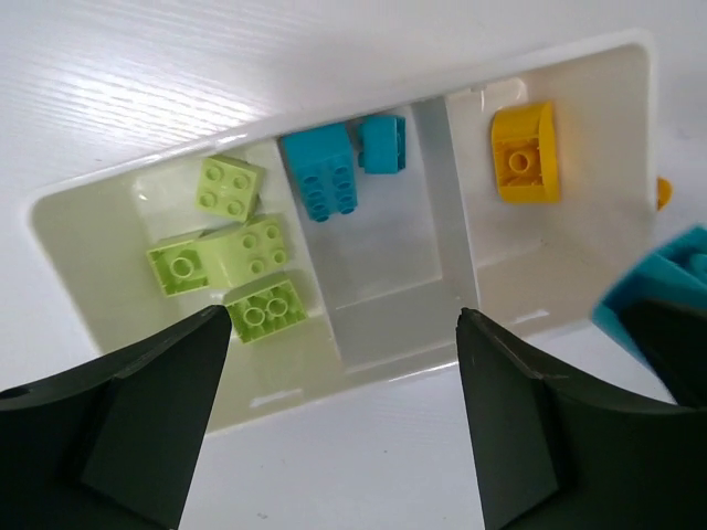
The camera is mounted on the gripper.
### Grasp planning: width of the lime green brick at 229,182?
approximately 3.3 cm

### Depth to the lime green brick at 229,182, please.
approximately 25.2 cm

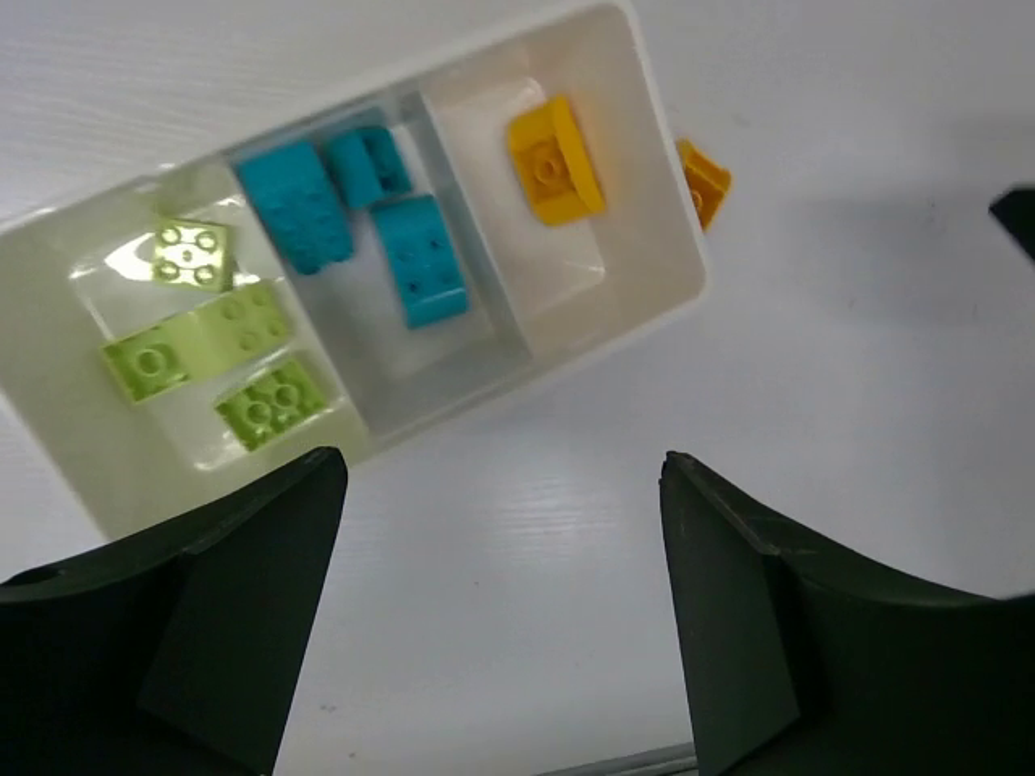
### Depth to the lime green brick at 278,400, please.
approximately 32.4 cm

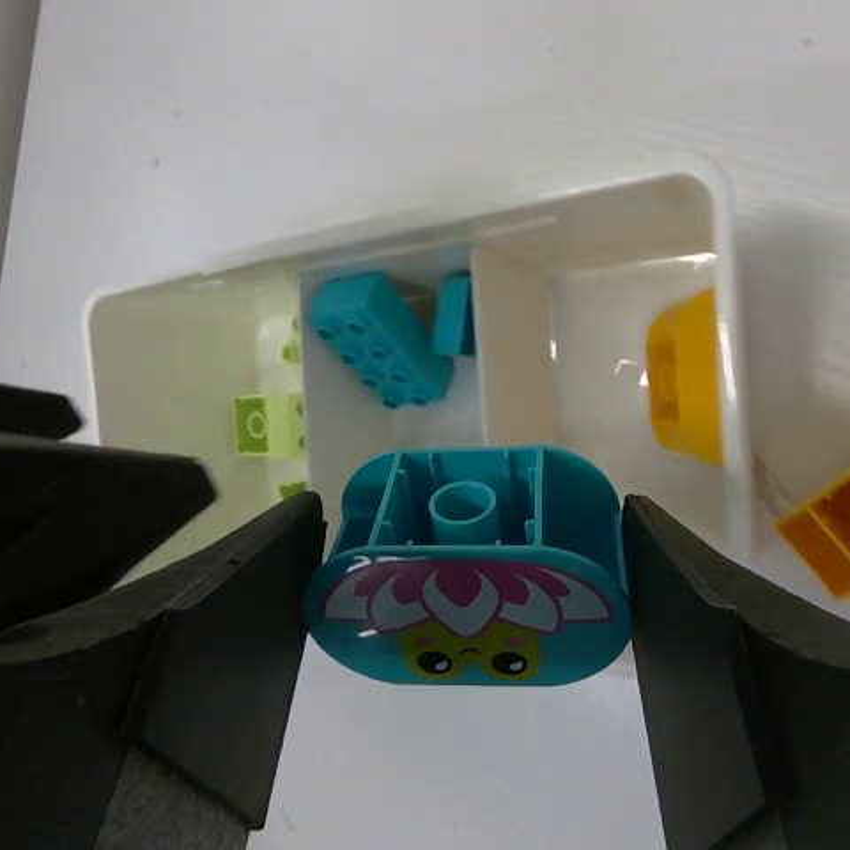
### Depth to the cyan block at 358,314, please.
approximately 27.2 cm

